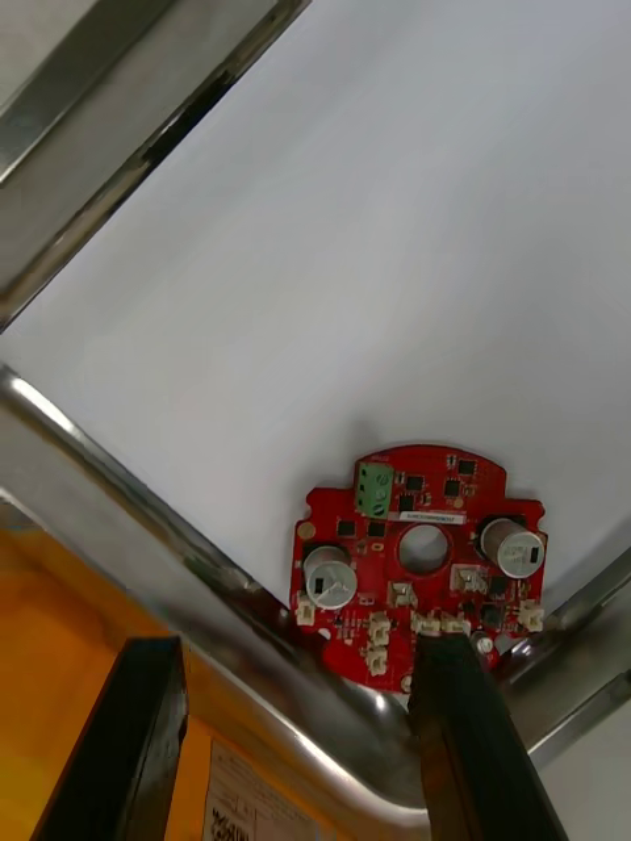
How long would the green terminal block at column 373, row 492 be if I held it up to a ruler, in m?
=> 0.018 m end to end.
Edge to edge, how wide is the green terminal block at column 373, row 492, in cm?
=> Around 1.2 cm across.
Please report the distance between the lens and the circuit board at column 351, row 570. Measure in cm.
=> I'd estimate 16.2 cm.
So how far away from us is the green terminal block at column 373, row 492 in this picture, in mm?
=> 175 mm.
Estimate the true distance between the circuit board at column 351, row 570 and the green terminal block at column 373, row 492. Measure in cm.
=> Approximately 2.8 cm.
